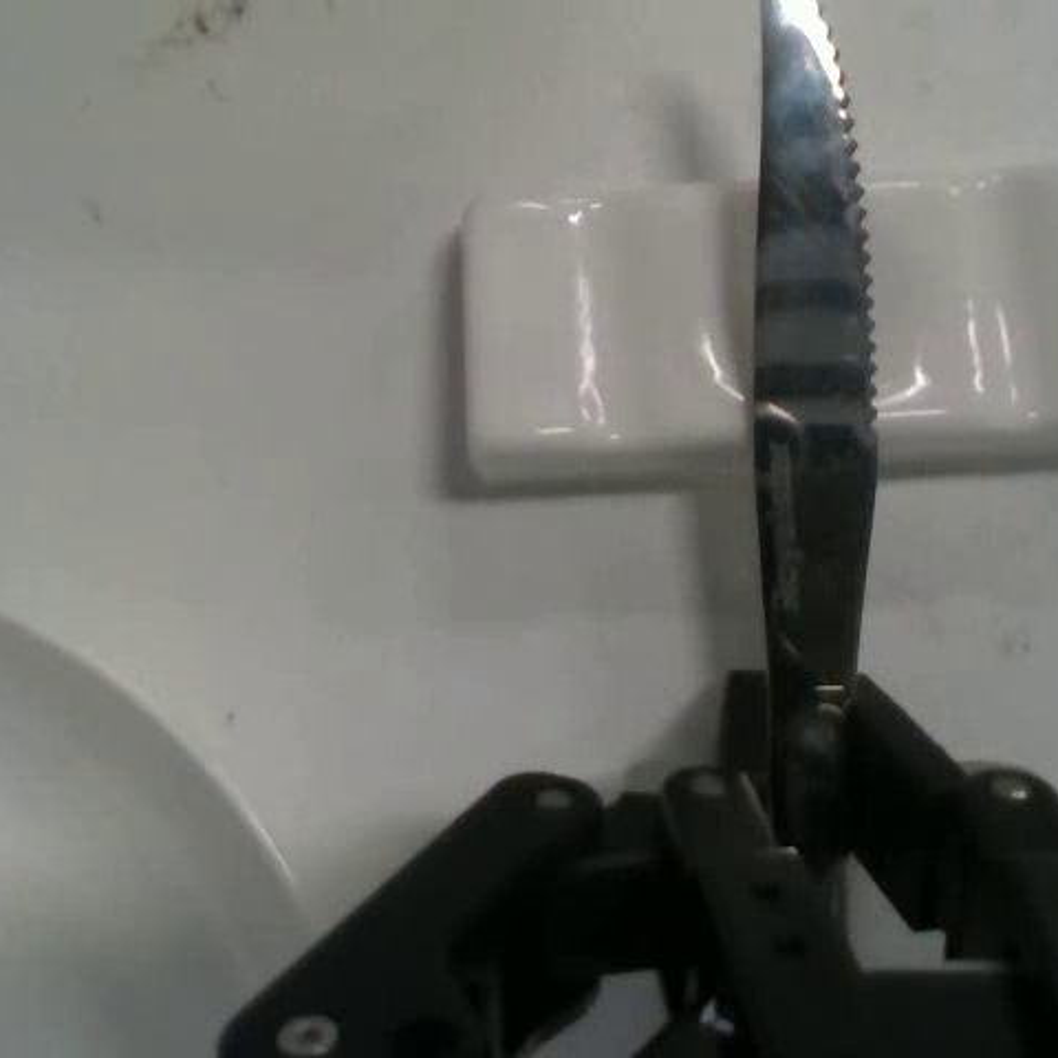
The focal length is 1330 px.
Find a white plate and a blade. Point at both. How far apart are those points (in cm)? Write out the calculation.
White plate: at (65, 893), depth ≈ 19.5 cm
Blade: at (814, 439), depth ≈ 17.8 cm
Difference in the image plane ≈ 12.4 cm
Depth difference = 19.5 - 17.8 = 1.7 cm
Distance = √(difference in the image plane² + depth difference²) = √(12.4² + 1.7²) = 12.5 cm
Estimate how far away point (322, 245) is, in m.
0.212
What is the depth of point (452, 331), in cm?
21.1
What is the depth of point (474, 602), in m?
0.208
